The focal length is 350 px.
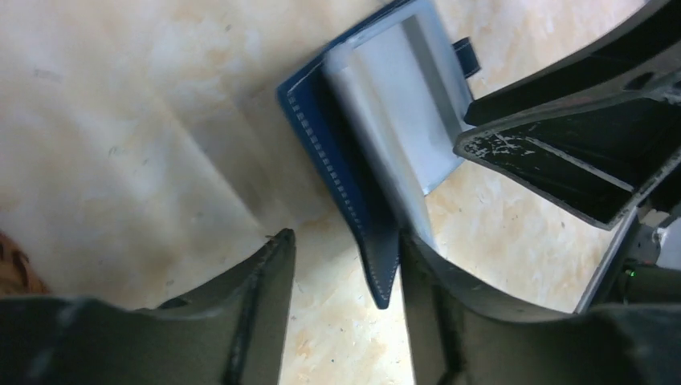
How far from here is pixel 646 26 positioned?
150 millimetres

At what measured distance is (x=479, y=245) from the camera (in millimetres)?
248

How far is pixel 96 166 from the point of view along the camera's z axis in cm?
12.5

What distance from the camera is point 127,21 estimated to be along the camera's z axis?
0.13 m

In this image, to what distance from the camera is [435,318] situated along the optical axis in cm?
8.4

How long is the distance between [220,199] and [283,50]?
0.07 metres

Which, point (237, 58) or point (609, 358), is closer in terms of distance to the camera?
point (609, 358)

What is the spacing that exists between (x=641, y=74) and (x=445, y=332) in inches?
4.90

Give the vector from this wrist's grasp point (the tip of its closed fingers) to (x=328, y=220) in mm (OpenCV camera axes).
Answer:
(-9, -5, 30)

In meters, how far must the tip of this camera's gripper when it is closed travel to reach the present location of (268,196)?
0.04

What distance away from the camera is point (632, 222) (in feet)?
1.28

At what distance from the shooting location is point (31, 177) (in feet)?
0.38

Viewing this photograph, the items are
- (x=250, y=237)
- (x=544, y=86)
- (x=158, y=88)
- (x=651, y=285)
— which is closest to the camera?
(x=158, y=88)

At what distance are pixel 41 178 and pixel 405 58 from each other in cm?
16.7

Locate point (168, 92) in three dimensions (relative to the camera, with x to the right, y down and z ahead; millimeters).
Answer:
(-71, -40, 137)

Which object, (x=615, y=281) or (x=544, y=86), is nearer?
(x=544, y=86)

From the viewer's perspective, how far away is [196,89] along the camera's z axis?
0.14 metres

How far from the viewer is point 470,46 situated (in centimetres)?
22.2

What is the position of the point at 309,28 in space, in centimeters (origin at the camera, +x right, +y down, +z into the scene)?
(-1.8, -8.0, 16.9)

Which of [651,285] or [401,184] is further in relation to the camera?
[651,285]

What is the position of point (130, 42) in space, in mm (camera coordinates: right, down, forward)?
(-81, -56, 129)

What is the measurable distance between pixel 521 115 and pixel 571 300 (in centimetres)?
25.7

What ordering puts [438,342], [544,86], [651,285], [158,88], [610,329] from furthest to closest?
[651,285], [544,86], [158,88], [438,342], [610,329]

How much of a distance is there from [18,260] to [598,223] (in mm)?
229

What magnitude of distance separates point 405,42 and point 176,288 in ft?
0.53

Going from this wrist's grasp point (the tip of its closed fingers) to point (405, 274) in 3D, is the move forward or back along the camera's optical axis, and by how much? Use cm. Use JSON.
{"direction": "back", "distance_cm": 2.3}

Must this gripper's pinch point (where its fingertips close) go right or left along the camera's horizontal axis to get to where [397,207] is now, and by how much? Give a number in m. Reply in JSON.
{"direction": "right", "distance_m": 0.022}
